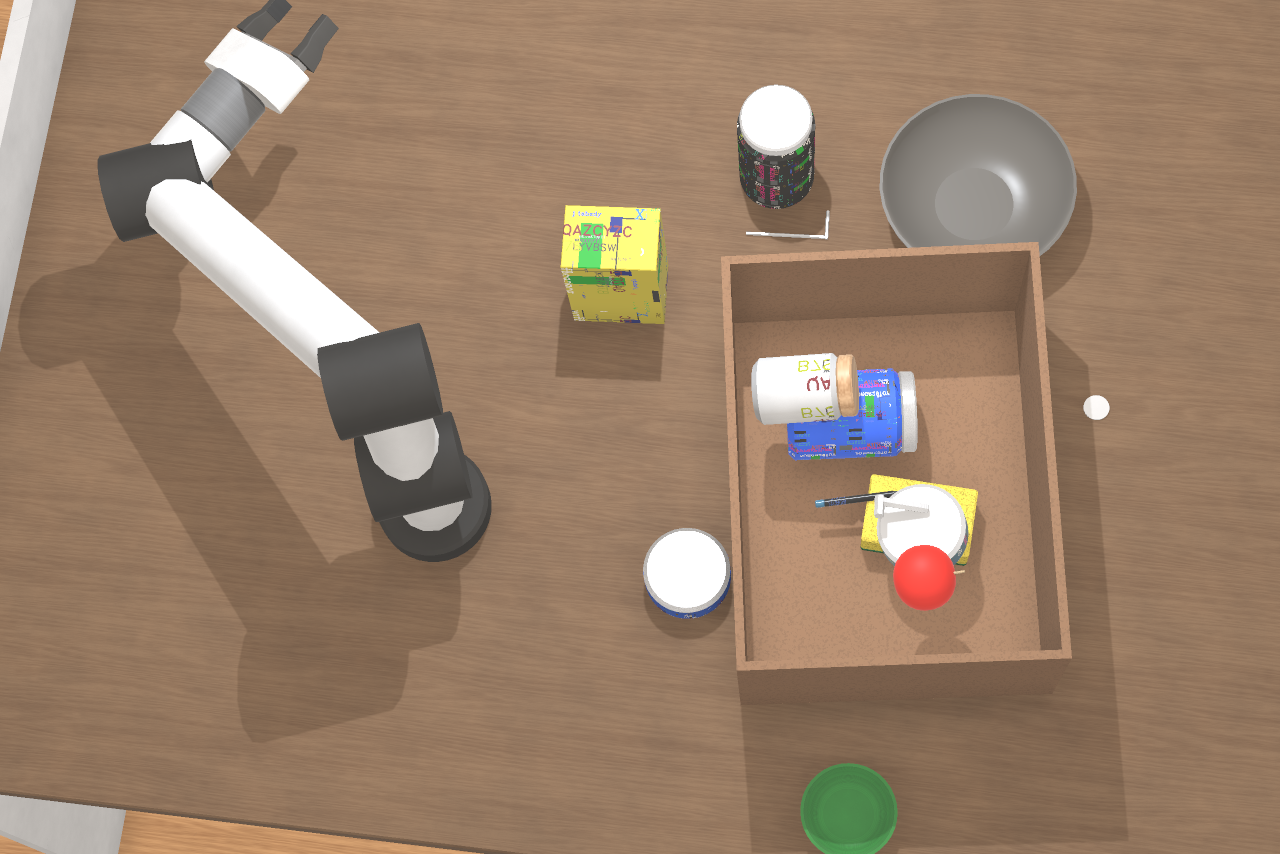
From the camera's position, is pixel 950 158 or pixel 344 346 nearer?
pixel 344 346

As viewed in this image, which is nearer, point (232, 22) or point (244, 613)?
point (244, 613)

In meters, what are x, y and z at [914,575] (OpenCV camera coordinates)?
(0.253, 0.137, 2.193)

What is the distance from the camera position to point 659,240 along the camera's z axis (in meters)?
2.304

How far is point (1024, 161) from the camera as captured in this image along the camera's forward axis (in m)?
2.439

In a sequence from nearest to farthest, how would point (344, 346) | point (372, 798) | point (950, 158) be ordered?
1. point (344, 346)
2. point (372, 798)
3. point (950, 158)

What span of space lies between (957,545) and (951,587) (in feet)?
0.196

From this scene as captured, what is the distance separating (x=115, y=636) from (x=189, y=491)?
0.163 meters

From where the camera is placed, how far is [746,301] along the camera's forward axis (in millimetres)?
2358

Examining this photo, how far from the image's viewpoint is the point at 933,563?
219.4 cm

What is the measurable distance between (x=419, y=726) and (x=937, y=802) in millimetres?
506

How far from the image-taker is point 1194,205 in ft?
7.964

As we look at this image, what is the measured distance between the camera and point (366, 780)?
230.6 centimetres

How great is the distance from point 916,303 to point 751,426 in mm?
205

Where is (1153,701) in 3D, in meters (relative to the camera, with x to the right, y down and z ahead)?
(0.493, 0.263, 2.281)

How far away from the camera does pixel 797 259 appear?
2.256m

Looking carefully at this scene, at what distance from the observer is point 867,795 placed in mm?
2267
